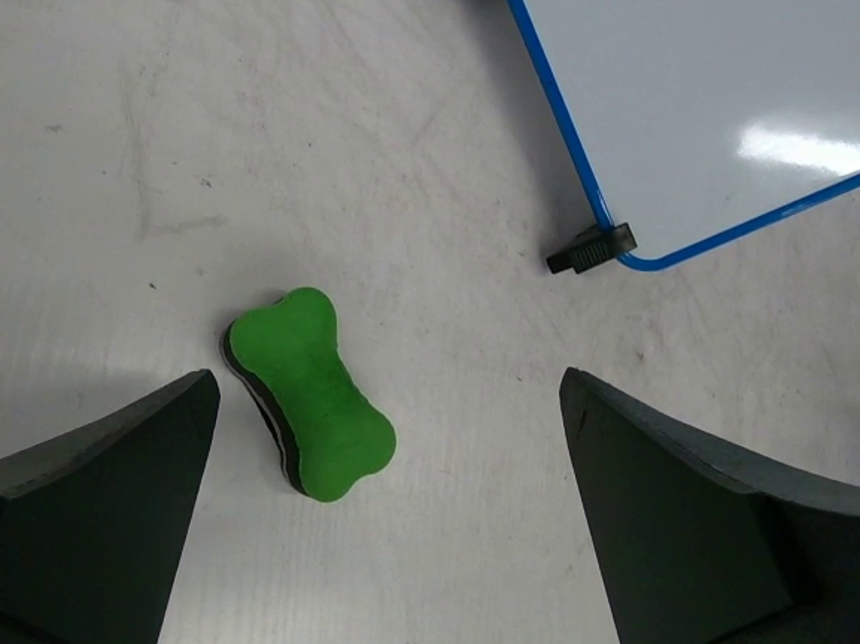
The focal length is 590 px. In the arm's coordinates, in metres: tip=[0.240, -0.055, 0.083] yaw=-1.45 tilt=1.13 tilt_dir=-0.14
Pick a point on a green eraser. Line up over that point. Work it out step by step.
Green eraser: pixel (336, 440)
Going straight down, the gripper lands at: (307, 393)
Gap right in the picture ≈ 0.011 m
Gap up in the picture ≈ -0.016 m
Picture right, in the arm's axes = (cos(yaw), sin(yaw)) = (cos(-1.45), sin(-1.45)) = (0.121, -0.993)
Picture up, in the arm's axes = (-sin(yaw), cos(yaw)) = (0.993, 0.121)
Move = gap right × picture right + gap up × picture up = 0.011 × (0.121, -0.993) + (-0.016) × (0.993, 0.121) = (-0.015, -0.013) m
New position = tip + move = (0.240, -0.055) + (-0.015, -0.013) = (0.225, -0.068) m
Length of the move = √((-0.015)² + (-0.013)²) = 0.01985 m
Lined up to begin with (within 0.02 m)? 0.01985 < 0.02, so yes
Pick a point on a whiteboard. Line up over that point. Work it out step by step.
Whiteboard: pixel (704, 75)
Going straight down, the gripper lands at: (307, 393)
Gap right in the picture ≈ 0.173 m
Gap up in the picture ≈ 0.147 m
Picture right, in the arm's axes = (cos(yaw), sin(yaw)) = (cos(-1.45), sin(-1.45)) = (0.121, -0.993)
Picture up, in the arm's axes = (-sin(yaw), cos(yaw)) = (0.993, 0.121)
Move = gap right × picture right + gap up × picture up = 0.173 × (0.121, -0.993) + 0.147 × (0.993, 0.121) = (0.167, -0.154) m
New position = tip + move = (0.240, -0.055) + (0.167, -0.154) = (0.407, -0.209) m
Length of the move = √(0.167² + (-0.154)²) = 0.227 m
Lined up to begin with (within 0.02 m)? 0.227 ≥ 0.02, so no
